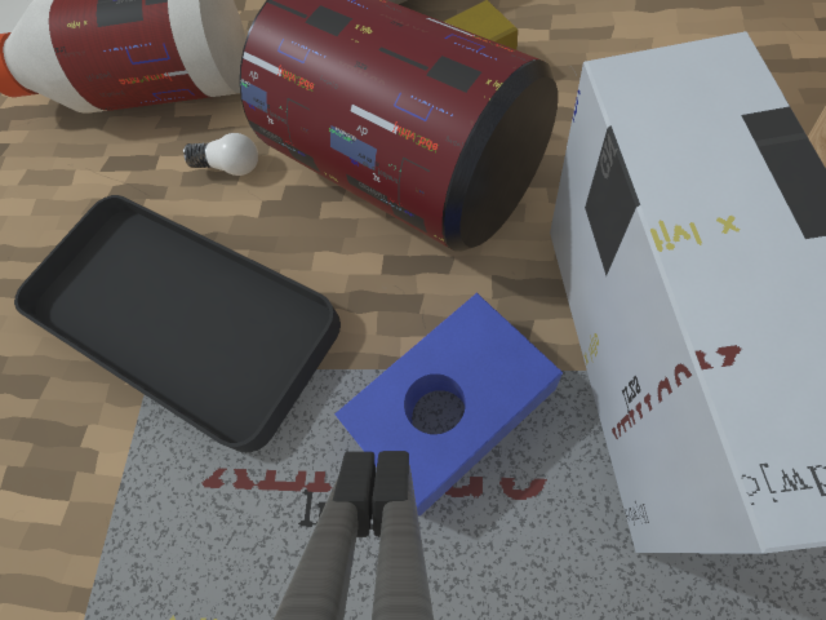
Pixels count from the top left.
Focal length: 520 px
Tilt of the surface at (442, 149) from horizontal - 43 degrees
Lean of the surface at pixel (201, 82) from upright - 8 degrees
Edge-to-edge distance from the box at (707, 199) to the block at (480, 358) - 1.3 centimetres
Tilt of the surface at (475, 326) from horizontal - 0 degrees
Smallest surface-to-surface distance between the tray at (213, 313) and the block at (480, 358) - 2.4 centimetres
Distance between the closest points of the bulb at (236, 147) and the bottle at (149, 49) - 2.8 centimetres
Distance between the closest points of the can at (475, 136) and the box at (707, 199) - 1.8 centimetres
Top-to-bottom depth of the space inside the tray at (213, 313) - 1.0 centimetres
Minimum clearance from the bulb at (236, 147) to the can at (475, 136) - 1.4 centimetres
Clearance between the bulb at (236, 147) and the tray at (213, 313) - 2.9 centimetres
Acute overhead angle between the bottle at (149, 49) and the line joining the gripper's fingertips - 1 degree
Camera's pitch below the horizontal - 64 degrees
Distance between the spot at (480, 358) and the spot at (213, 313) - 12.0 centimetres
